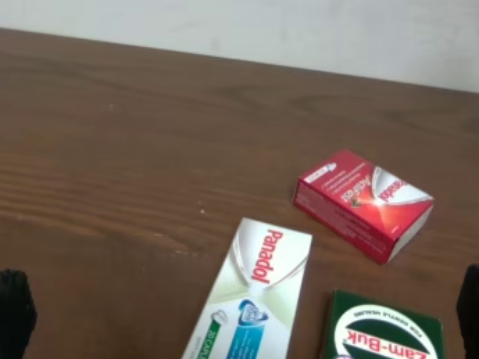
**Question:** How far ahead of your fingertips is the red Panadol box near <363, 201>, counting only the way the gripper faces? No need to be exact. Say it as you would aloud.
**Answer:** Twenty-one centimetres.

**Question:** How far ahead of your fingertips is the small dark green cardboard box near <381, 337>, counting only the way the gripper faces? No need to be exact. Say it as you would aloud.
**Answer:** Ten centimetres.

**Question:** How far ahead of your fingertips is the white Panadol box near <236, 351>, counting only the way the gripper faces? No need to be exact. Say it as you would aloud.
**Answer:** Nine centimetres.

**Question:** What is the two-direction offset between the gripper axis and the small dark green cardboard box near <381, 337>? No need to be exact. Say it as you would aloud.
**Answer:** Right by eight centimetres; down by fourteen centimetres.

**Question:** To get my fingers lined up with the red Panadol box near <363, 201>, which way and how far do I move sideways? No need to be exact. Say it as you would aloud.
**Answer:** Right by ten centimetres.

